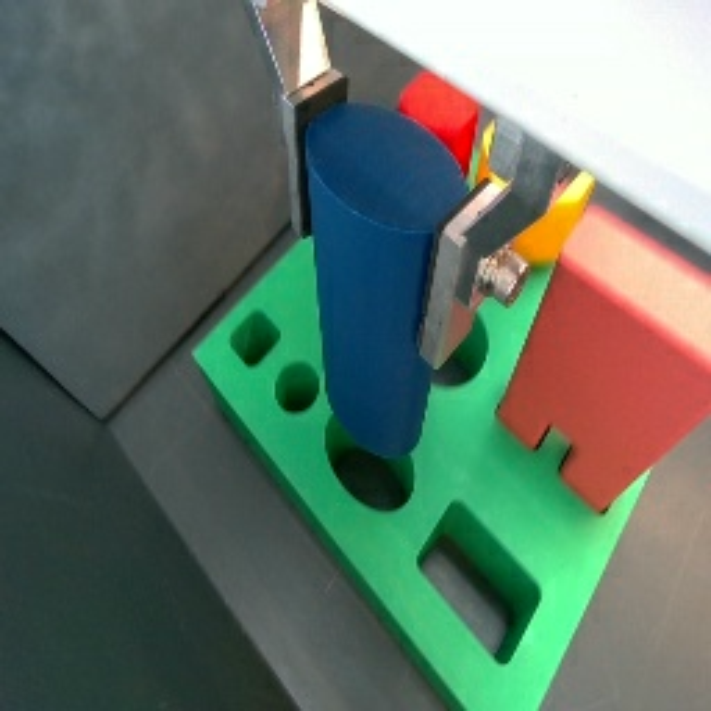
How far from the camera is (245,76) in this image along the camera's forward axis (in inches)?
13.60

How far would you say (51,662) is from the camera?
0.469 feet

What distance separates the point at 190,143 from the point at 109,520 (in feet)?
0.69

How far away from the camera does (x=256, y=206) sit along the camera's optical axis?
35.8 cm

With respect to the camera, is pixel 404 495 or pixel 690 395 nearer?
pixel 690 395

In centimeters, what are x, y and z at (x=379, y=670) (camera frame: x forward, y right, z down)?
(23.9, 1.8, 12.9)

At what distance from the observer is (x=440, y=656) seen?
0.20 m

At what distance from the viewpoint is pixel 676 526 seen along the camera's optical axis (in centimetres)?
26.0

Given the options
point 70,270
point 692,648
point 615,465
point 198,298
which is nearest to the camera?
point 615,465

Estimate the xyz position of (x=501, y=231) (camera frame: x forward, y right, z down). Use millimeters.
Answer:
(108, 39, -24)

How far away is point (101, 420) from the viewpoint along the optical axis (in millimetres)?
308

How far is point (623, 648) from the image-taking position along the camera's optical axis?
0.24 metres

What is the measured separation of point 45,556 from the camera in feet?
0.57

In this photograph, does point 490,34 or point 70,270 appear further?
point 70,270

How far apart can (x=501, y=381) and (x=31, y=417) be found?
0.27 m

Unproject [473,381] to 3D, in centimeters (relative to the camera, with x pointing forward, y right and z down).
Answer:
(25.2, 7.3, 1.0)

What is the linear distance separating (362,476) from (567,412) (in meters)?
0.13

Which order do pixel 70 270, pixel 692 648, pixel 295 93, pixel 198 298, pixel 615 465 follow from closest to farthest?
pixel 295 93 → pixel 615 465 → pixel 692 648 → pixel 70 270 → pixel 198 298

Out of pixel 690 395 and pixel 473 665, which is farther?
pixel 473 665

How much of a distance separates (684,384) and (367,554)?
14.2 cm

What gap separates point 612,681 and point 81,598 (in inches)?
10.30

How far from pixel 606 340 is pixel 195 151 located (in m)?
0.29

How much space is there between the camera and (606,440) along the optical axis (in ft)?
0.61
